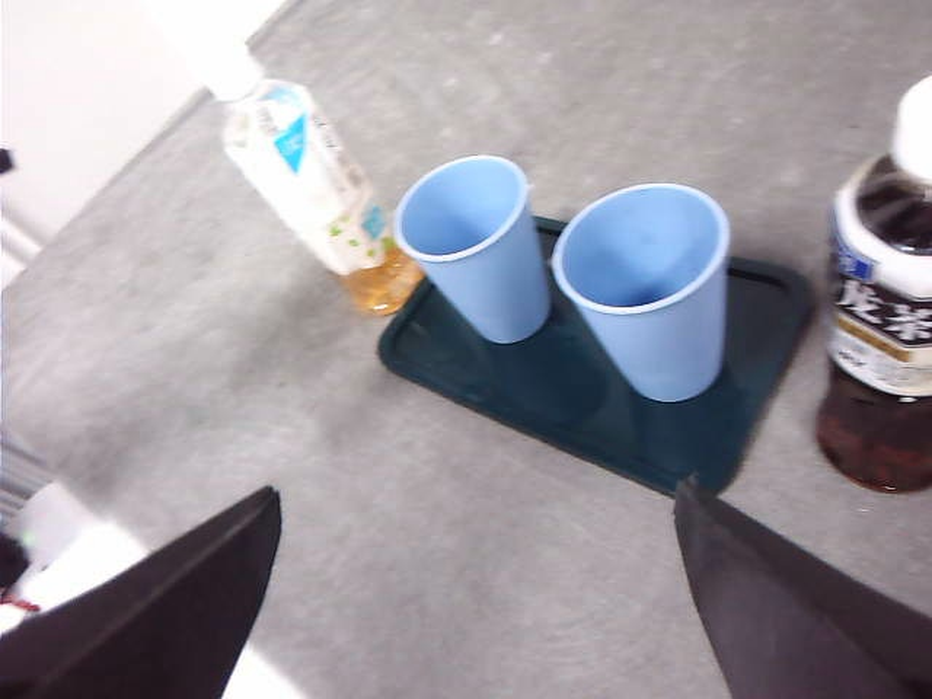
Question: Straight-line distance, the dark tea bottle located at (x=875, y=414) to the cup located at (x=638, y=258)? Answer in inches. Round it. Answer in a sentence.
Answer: The segment joining the dark tea bottle located at (x=875, y=414) and the cup located at (x=638, y=258) has a length of 6 inches.

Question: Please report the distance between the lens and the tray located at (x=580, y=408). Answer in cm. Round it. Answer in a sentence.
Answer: Measured from the camera, the tray located at (x=580, y=408) is 41 centimetres away.

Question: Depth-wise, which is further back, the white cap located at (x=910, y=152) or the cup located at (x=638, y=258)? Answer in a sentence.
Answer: Comparing the cup located at (x=638, y=258) and the white cap located at (x=910, y=152), the more distant object is the cup.

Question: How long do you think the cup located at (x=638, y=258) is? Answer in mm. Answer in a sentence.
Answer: A ruler laid along the cup located at (x=638, y=258) would read about 115 millimetres.

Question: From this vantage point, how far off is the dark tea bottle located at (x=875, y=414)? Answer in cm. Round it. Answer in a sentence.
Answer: Along the camera's viewing axis, the dark tea bottle located at (x=875, y=414) is 27 centimetres out.

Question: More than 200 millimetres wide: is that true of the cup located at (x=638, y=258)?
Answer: Nope

